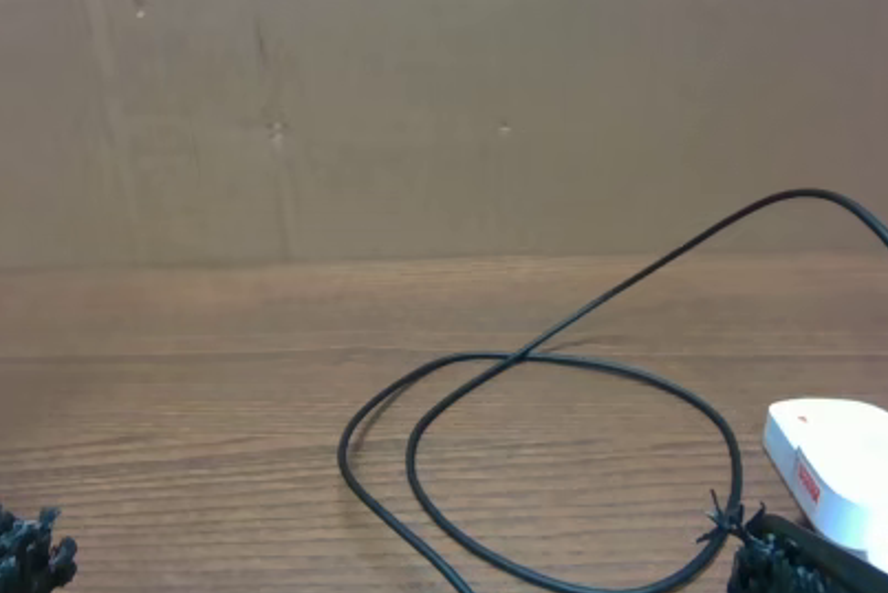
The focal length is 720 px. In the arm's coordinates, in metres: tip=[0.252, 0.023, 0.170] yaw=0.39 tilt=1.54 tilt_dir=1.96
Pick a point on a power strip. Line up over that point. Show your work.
Power strip: pixel (867, 455)
Where the gripper would land: below the image
Gap right in the image ≈ 0.199 m
Gap up in the image ≈ 0.182 m
Image right, in the arm's axes = (cos(yaw), sin(yaw)) = (cos(0.39), sin(0.39)) = (0.925, 0.380)
Image up, in the arm's axes = (-sin(yaw), cos(yaw)) = (-0.380, 0.925)
Move = gap right × image right + gap up × image up = 0.199 × (0.925, 0.380) + 0.182 × (-0.380, 0.925) = (0.115, 0.244) m
New position = tip + move = (0.252, 0.023) + (0.115, 0.244) = (0.367, 0.267) m
Distance to move = √(0.115² + 0.244²) = 0.270 m
Already lined up (within 0.02 m)? 0.270 ≥ 0.02, so no
